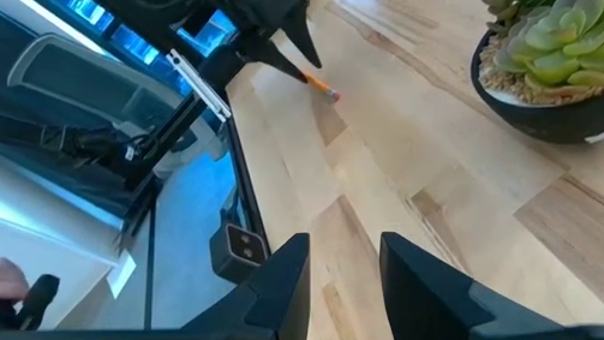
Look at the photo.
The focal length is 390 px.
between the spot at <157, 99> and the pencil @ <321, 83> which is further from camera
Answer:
the spot at <157, 99>
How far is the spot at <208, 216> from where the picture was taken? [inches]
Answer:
about 94 in
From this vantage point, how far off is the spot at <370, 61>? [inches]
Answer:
about 17 in
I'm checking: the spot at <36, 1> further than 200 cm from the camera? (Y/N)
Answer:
Y
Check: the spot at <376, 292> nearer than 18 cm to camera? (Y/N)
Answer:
N
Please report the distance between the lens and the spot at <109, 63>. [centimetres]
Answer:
about 147 cm
